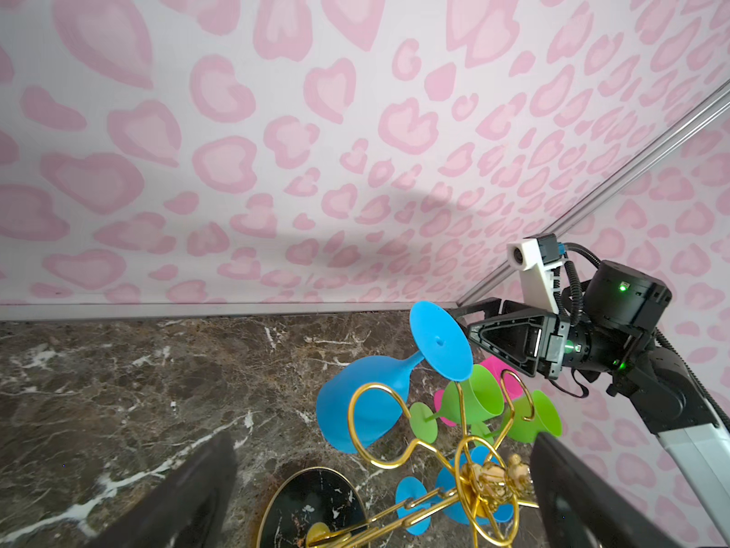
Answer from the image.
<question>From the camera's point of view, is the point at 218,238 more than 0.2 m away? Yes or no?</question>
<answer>yes</answer>
